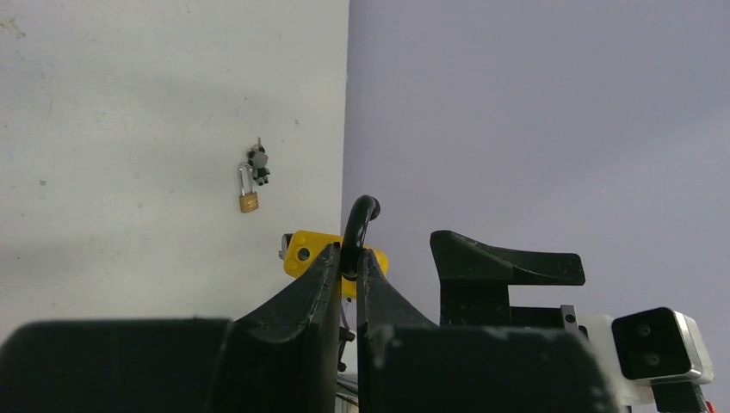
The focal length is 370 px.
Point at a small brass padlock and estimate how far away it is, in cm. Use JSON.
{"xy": [250, 197], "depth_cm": 56.2}
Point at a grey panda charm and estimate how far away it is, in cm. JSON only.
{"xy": [256, 155], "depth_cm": 56.0}
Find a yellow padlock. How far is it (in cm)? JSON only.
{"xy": [307, 243], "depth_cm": 18.9}
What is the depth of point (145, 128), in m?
0.412
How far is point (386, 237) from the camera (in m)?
0.872
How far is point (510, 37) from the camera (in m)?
0.725
